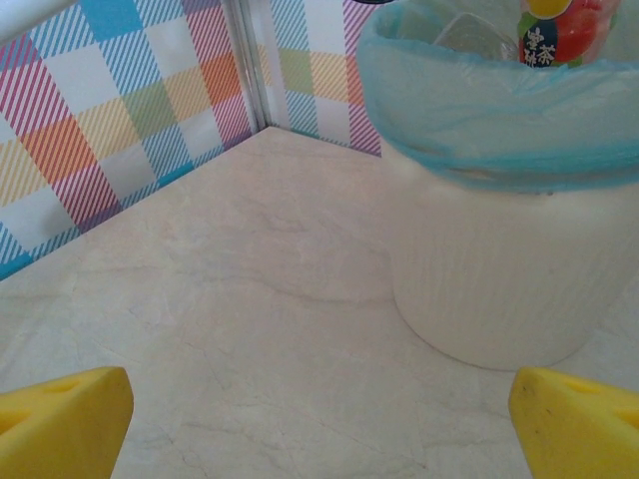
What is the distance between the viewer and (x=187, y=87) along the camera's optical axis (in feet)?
2.556

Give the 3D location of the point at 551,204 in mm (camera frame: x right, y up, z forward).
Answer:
(144, 22, 237)

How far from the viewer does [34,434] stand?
0.208ft

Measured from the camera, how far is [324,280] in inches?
20.19

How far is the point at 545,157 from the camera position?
0.212 metres

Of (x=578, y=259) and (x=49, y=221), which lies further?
(x=49, y=221)

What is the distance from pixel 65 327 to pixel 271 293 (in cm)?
27.1

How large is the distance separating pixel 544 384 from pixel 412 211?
239 mm

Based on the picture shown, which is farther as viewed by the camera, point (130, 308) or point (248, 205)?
point (248, 205)

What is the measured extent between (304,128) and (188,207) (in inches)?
13.18

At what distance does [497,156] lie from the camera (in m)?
0.223

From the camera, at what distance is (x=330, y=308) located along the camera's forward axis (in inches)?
18.77

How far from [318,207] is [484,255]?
14.74 inches

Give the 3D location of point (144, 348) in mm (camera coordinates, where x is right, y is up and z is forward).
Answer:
(-203, -129, 465)

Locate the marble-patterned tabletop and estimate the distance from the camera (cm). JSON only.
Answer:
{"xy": [251, 329], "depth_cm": 46.7}

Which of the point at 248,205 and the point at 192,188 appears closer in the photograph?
the point at 248,205

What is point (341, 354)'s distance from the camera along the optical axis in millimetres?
427

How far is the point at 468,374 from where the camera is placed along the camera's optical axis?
0.392m
